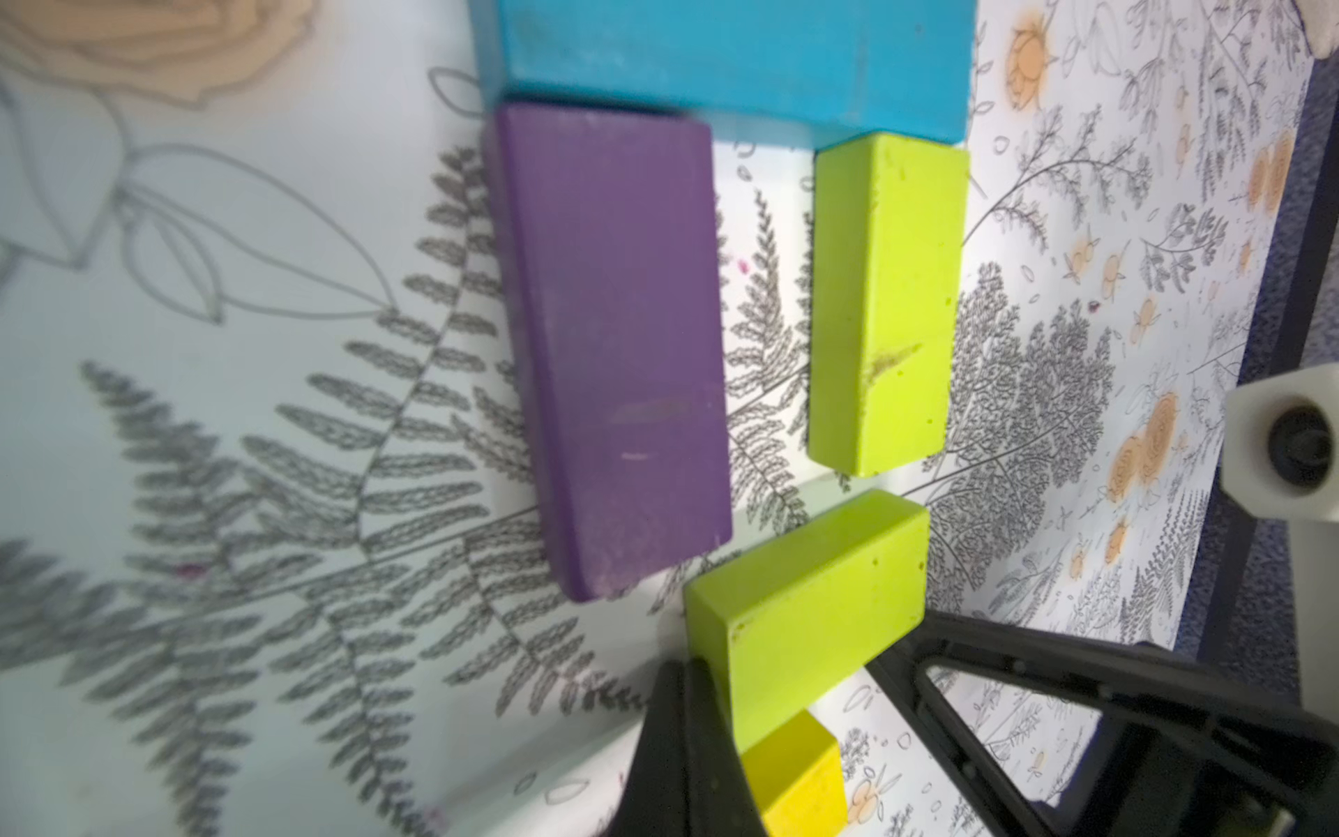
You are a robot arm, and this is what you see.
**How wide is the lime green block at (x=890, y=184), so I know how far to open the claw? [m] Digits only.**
0.031

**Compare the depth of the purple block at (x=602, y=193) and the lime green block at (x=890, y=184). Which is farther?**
lime green block

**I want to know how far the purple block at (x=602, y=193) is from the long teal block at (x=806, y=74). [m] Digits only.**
0.038

